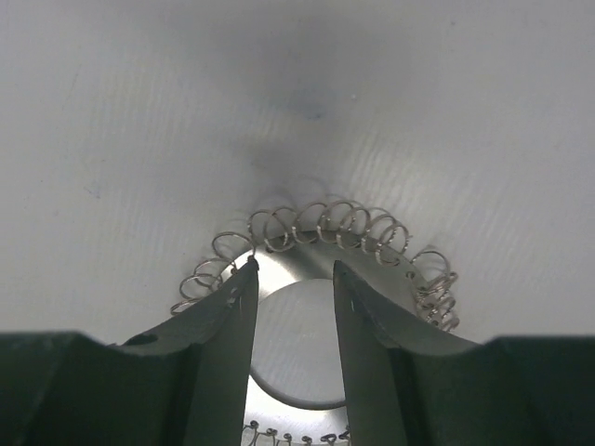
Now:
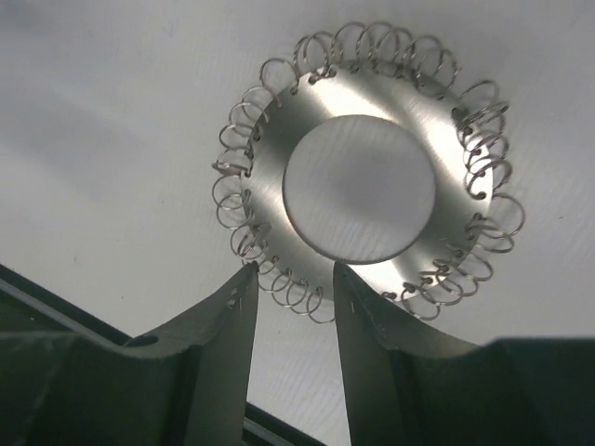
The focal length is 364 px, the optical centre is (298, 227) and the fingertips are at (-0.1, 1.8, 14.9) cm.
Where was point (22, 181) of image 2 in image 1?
out of view
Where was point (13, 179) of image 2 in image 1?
out of view
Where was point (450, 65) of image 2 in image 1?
[402, 234]
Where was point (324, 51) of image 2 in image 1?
[282, 225]
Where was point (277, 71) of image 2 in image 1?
[231, 242]
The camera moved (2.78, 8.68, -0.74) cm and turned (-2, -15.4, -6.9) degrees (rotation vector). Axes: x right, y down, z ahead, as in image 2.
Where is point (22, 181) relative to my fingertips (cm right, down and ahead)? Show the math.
In image 1: out of view, so can't triangulate
Estimated depth ≈ 27.9 cm
Right of the camera ≈ -21.4 cm
Down from the camera ≈ -3.6 cm
Offset = (right, down, depth) − fingertips = (-21.4, -3.6, 27.9) − (-0.1, 1.8, 14.9) = (-21.3, -5.4, 13.0) cm
Between the fingers? no
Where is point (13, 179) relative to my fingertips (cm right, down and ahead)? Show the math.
In image 1: out of view, so can't triangulate
Estimated depth ≈ 28.2 cm
Right of the camera ≈ -22.4 cm
Down from the camera ≈ -3.8 cm
Offset = (right, down, depth) − fingertips = (-22.4, -3.8, 28.2) − (-0.1, 1.8, 14.9) = (-22.3, -5.6, 13.3) cm
Between the fingers? no
